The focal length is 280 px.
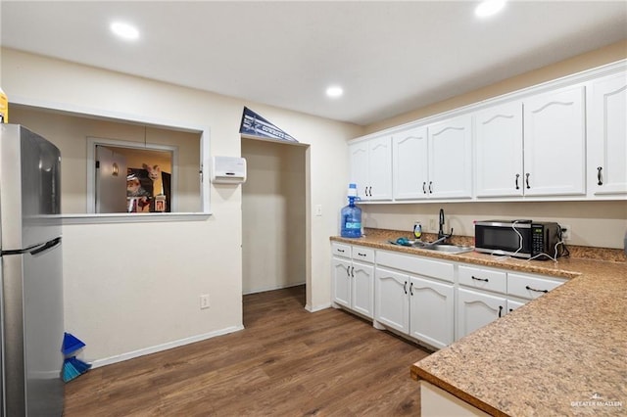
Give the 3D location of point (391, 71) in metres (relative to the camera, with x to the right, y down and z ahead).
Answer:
(0.64, -1.12, 2.29)

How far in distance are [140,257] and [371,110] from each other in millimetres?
2771

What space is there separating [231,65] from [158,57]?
52cm

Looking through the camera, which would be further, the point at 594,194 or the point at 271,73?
the point at 271,73

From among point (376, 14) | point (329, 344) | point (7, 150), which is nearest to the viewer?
point (7, 150)

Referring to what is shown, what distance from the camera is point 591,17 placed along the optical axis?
1.63 metres

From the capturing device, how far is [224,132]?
2.77 m

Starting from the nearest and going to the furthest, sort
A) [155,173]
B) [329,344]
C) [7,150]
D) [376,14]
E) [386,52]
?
[7,150] < [376,14] < [386,52] < [329,344] < [155,173]

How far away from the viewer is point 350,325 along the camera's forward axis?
9.74ft

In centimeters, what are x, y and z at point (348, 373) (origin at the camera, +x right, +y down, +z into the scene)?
(26, 125, 211)

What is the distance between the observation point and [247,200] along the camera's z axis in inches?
161

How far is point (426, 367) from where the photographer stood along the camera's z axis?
0.70 metres

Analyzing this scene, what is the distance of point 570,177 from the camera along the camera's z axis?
1.88 m

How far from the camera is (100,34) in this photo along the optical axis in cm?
178

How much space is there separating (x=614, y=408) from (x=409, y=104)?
9.73ft

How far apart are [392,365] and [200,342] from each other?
1732mm

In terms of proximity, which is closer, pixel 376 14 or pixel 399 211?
pixel 376 14

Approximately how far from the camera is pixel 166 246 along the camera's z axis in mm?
2480

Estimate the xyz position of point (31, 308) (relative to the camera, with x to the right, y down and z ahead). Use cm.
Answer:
(-122, 43, 121)

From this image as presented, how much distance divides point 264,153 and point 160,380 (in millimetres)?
3025

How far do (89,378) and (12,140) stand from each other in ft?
6.09

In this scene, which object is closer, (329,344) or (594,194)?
(594,194)

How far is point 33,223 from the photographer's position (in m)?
1.24
